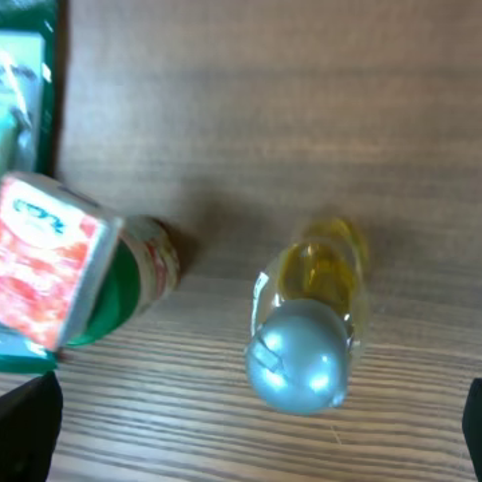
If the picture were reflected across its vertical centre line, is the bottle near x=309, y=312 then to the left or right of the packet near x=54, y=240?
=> Left
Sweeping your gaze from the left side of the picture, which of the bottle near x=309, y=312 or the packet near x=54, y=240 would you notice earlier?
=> The packet
